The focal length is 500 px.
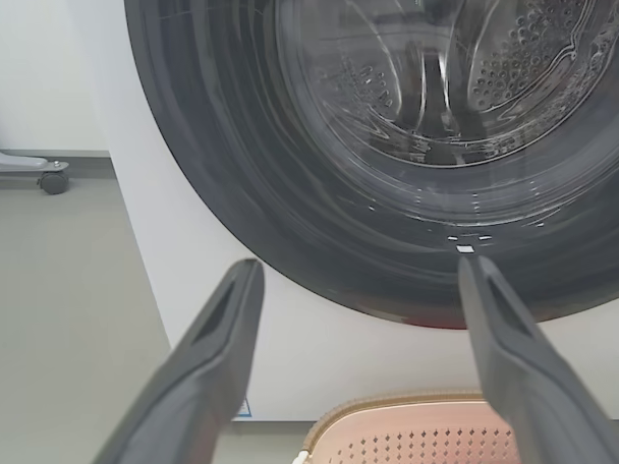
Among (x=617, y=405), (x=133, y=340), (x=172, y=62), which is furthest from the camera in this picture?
(x=133, y=340)

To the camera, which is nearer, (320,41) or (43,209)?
(320,41)

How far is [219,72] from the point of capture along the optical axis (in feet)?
1.151

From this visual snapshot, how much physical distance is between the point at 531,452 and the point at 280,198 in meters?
0.330

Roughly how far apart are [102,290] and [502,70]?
0.682m

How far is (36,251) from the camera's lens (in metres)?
0.910

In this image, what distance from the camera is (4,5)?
2.786 ft

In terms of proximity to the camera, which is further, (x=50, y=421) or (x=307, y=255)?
(x=50, y=421)

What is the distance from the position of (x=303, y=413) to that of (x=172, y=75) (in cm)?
38.9

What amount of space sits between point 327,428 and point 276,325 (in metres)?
0.104

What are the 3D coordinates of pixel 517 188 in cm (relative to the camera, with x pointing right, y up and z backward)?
(17.5, 3.4, -40.3)

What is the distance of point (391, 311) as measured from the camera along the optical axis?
427 mm

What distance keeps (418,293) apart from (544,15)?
235 mm

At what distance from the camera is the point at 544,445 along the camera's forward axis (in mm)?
67

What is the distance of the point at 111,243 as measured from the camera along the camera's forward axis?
0.914m

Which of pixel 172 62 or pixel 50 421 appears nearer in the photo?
pixel 172 62

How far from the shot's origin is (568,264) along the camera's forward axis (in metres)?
0.375

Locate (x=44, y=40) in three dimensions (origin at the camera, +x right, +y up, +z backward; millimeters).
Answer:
(-458, 332, -877)

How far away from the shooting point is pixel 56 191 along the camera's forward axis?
1.075 m

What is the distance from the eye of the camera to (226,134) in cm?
36.8

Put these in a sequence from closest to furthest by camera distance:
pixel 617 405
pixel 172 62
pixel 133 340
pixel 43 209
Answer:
pixel 172 62 → pixel 617 405 → pixel 133 340 → pixel 43 209

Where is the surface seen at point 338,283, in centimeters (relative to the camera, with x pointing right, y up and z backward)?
(2.6, -4.3, -41.6)

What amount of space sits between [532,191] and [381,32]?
7.06 inches
